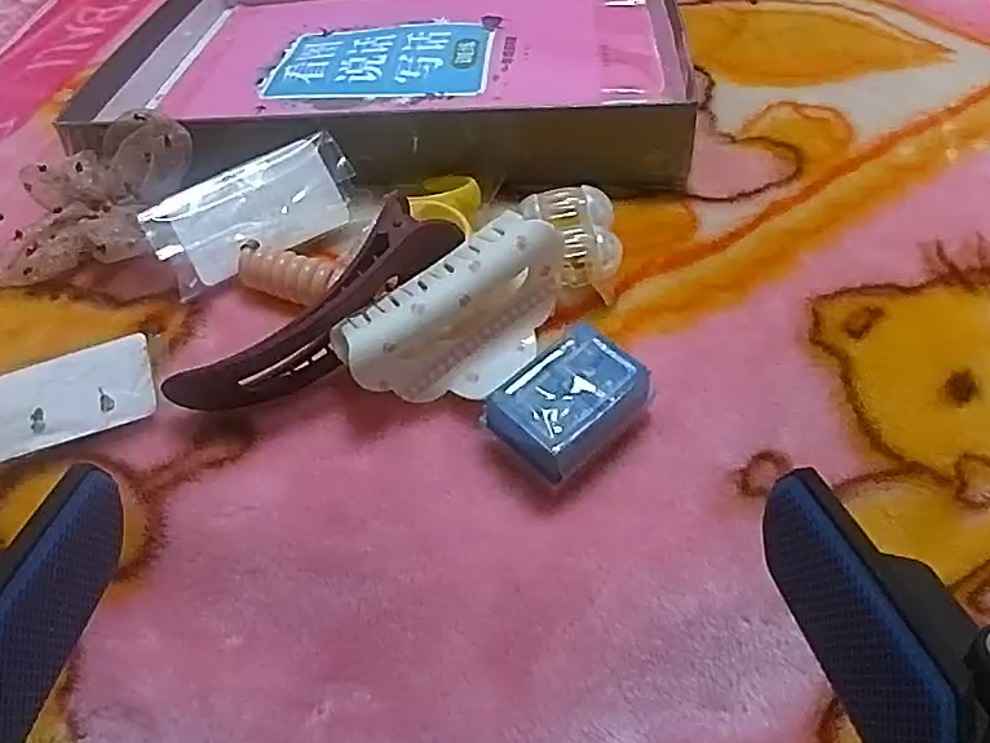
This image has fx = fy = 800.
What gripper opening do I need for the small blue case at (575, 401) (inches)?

It's about 1.7 inches across.

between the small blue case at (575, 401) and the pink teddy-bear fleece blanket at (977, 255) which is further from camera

Probably the pink teddy-bear fleece blanket.

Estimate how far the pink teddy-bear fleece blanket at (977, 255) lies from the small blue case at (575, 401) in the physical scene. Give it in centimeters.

Straight line: 19.3 centimeters.

